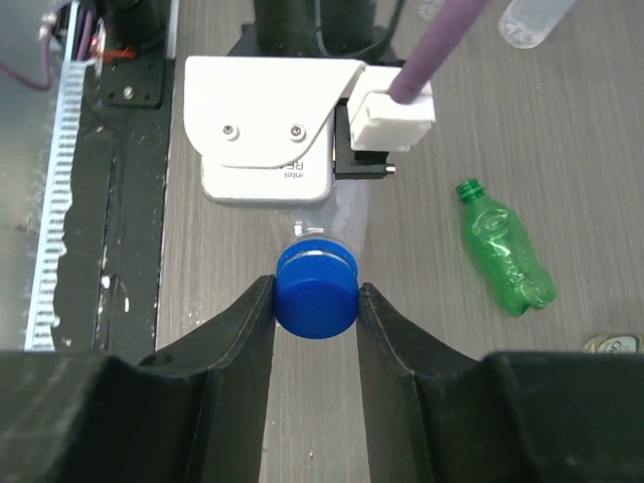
* **depth to pixel [426, 155]:** 48.5 cm
* **range to pixel [145, 236]:** 43.3 cm
* **estimated 3D distance, pixel [596, 63] to pixel [426, 155]:** 28.9 cm
* **d(pixel [617, 181], pixel [145, 236]):** 58.5 cm
* **pixel [405, 284] distance from pixel [51, 119]:** 44.6 cm
* **camera range to pixel [405, 284]:** 45.1 cm
* **pixel [596, 63] depth:** 53.7 cm
* **pixel [51, 119] z distance from camera:** 44.6 cm
